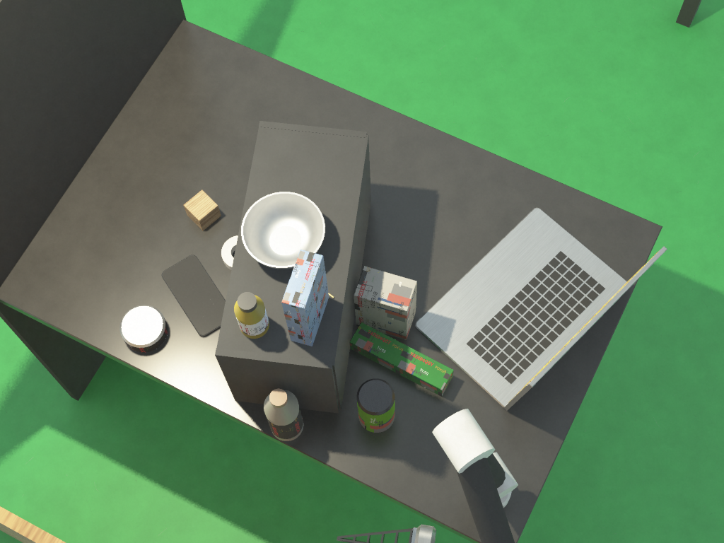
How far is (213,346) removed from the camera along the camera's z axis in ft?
7.07

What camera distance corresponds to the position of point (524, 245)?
2.21m

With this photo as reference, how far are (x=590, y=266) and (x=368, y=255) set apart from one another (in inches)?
16.69

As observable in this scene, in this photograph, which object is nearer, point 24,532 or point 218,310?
point 24,532

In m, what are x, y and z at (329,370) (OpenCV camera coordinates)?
(-0.052, 0.160, 1.869)

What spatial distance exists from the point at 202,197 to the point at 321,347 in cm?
50.1

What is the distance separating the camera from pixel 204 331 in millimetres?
2159

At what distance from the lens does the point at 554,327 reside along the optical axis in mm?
2140

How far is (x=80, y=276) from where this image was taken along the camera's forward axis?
2.22 metres

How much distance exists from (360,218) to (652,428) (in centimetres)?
109.9

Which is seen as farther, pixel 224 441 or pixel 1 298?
pixel 224 441

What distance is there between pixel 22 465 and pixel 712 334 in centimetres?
170.8

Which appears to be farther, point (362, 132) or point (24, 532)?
point (362, 132)

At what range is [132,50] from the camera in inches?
90.64

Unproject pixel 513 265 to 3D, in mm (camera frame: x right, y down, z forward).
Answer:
(288, -11, 2191)

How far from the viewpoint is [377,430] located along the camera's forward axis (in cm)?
206.3

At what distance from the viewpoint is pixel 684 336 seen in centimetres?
284.5

